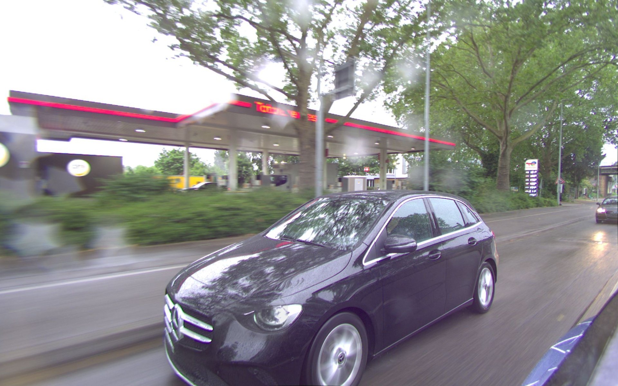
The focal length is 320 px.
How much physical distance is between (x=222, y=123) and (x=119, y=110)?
18.6 ft

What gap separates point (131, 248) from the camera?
6.81m

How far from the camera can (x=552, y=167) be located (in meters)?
46.3

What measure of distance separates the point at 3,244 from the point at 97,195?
133 inches

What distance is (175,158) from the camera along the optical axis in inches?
2087

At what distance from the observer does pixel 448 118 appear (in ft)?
127

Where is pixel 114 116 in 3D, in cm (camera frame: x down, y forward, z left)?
(-392, 1794, 1070)

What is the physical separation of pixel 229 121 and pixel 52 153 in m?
16.3

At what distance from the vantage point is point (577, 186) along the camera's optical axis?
171ft

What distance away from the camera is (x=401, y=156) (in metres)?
77.4

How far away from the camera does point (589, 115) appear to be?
35.5 m

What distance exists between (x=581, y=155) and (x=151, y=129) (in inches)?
2240

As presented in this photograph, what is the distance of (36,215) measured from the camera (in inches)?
252

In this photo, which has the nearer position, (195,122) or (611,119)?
(195,122)

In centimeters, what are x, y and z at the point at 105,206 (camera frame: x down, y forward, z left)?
(45, 879, 549)

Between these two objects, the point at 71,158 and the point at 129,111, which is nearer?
the point at 129,111

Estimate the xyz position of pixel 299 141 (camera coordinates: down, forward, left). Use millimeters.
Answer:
(-2253, 15563, 249)

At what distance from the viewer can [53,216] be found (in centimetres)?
619

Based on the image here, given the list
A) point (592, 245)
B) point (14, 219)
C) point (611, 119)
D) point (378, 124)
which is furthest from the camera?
point (611, 119)

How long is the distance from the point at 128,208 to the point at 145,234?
1.06 meters

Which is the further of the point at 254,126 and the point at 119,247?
the point at 254,126

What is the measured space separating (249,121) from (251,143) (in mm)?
10836

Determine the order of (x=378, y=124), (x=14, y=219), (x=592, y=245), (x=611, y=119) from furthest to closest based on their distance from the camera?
(x=611, y=119), (x=378, y=124), (x=592, y=245), (x=14, y=219)
